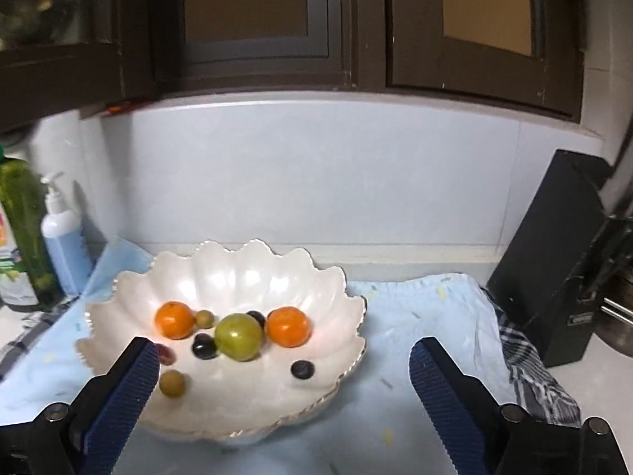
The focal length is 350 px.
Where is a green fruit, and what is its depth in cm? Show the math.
Position in the image: (237, 334)
Edges: (215, 328), (261, 344)
Size in pixels = √((261 - 215)² + (344 - 328)²) = 49 px
True size ≈ 4.9 cm
Depth = focal length · true size / size in pixels = 350 · 4.9 / 49 = 35.0 cm
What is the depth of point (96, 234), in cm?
47.4
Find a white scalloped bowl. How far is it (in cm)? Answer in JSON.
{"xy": [237, 403], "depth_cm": 29.4}
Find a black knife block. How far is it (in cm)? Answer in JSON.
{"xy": [539, 281], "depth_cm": 30.7}
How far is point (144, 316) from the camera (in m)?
0.38
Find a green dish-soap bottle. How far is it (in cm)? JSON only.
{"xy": [5, 197], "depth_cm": 33.8}
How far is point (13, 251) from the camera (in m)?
0.36
